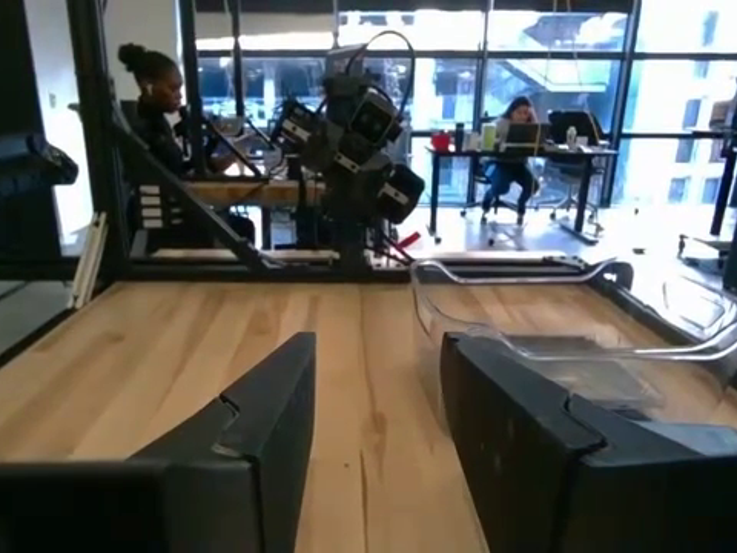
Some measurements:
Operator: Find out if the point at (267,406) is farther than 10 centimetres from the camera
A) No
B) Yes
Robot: A) No
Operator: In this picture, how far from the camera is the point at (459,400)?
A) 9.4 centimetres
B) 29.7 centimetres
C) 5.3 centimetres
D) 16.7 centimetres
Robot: A) 9.4 centimetres
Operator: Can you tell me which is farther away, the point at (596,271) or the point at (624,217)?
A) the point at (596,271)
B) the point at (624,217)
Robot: B) the point at (624,217)
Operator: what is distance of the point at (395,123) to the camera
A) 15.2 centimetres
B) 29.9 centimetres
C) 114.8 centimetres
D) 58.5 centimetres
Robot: D) 58.5 centimetres
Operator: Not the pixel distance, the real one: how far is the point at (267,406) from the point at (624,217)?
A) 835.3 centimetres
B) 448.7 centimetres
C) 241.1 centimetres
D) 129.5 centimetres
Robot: B) 448.7 centimetres
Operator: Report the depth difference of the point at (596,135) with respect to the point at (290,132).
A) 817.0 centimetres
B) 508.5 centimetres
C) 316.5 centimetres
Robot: C) 316.5 centimetres
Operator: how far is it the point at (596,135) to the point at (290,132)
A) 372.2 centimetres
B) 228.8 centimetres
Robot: A) 372.2 centimetres
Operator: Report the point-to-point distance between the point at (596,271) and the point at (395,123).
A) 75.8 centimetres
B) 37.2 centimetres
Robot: B) 37.2 centimetres
